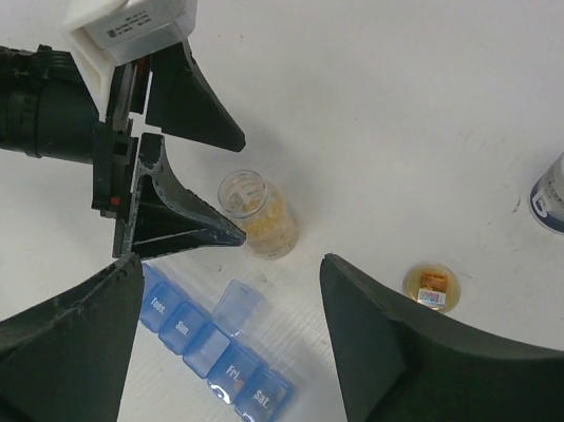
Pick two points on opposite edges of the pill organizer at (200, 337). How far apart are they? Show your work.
Real span ≈ 14.3 cm
Edge pixels: (172, 280), (290, 396)
Span in pixels = √((290 − 172)² + (396 − 280)²) = 165 px
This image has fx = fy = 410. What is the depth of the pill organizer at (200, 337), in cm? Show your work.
Distance from the camera = focal length × real span ÷ span in pixels = 410 × 14.3 ÷ 165 = 35.5 cm
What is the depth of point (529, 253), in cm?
30.1
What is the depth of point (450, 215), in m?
0.33
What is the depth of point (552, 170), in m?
0.27
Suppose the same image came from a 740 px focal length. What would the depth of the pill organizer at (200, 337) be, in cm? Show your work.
Distance from the camera = focal length × real span ÷ span in pixels = 740 × 14.3 ÷ 165 = 64.1 cm
